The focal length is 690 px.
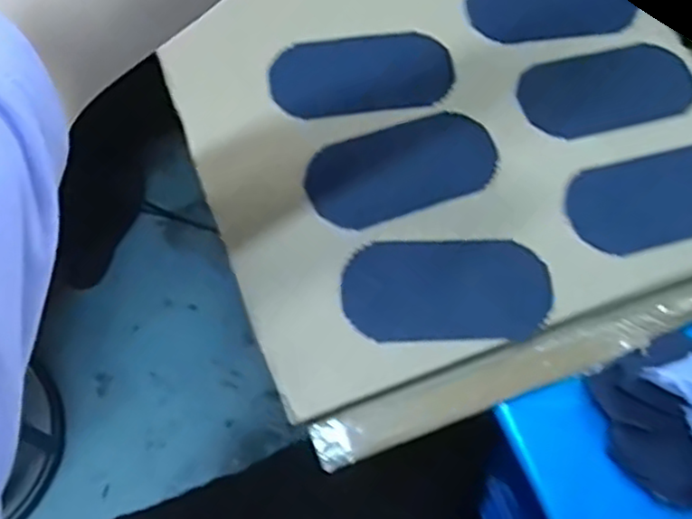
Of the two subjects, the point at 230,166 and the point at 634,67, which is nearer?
the point at 230,166

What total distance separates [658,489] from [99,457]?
0.913 m

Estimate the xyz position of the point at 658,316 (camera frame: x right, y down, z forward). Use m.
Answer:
(0.210, 0.038, 0.465)

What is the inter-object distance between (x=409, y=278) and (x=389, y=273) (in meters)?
0.013

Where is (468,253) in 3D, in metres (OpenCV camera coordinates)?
(0.079, -0.004, 0.449)

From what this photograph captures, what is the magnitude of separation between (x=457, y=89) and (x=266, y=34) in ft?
0.470

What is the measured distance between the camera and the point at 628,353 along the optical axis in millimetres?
455

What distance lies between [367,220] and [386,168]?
0.133 feet

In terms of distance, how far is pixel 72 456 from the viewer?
111.2cm

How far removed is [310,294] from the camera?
1.417 feet

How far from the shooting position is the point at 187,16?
285 mm

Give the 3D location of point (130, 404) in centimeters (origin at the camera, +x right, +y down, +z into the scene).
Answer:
(-35.9, 24.2, 115.4)

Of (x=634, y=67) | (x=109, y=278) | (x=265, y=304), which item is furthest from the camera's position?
(x=109, y=278)

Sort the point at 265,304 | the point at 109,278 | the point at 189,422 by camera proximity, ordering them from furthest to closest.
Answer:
the point at 109,278, the point at 189,422, the point at 265,304

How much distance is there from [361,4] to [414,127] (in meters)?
0.110

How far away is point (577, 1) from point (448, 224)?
0.222 meters

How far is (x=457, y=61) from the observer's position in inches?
20.06

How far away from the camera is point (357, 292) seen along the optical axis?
0.434m

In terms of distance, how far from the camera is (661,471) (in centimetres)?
43.0

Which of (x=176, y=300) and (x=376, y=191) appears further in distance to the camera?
(x=176, y=300)

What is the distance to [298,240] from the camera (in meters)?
0.444

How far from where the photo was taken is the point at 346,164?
466 mm

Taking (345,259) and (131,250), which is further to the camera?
(131,250)
